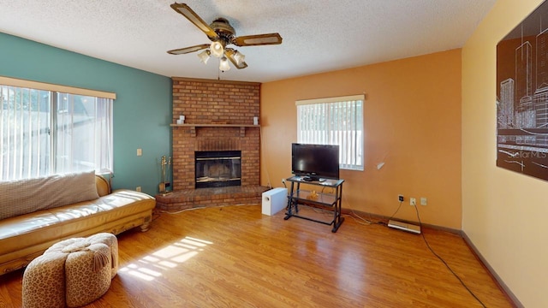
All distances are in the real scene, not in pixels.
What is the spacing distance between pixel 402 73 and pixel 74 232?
4.60 meters

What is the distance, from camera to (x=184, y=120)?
4129 mm

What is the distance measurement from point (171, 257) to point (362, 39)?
3.33 meters

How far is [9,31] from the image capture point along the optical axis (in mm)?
2297

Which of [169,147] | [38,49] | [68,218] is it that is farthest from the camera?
[169,147]

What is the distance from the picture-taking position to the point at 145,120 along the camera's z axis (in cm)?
374

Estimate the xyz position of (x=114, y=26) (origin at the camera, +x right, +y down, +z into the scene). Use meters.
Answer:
(-1.70, -1.37, 2.18)

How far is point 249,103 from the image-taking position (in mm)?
4422

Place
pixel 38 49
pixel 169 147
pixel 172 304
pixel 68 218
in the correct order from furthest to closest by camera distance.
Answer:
pixel 169 147 > pixel 38 49 > pixel 68 218 > pixel 172 304

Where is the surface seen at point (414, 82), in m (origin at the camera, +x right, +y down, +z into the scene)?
(2.03, -1.03, 2.95)

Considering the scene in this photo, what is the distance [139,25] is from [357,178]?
11.7ft

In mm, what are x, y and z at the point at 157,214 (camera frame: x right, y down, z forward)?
(-1992, 1029, 3486)

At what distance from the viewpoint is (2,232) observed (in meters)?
1.84

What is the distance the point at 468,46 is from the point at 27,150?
5.52 meters

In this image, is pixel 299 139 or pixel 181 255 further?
pixel 299 139

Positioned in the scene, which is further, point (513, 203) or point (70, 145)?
point (70, 145)

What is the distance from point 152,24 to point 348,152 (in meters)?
3.19

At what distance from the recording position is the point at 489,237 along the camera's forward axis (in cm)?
200

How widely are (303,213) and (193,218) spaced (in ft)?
5.98

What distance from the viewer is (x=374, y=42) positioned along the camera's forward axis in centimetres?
251

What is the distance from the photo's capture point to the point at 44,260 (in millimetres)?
1563

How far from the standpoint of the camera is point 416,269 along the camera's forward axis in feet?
6.65

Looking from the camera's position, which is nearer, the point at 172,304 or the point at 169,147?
the point at 172,304
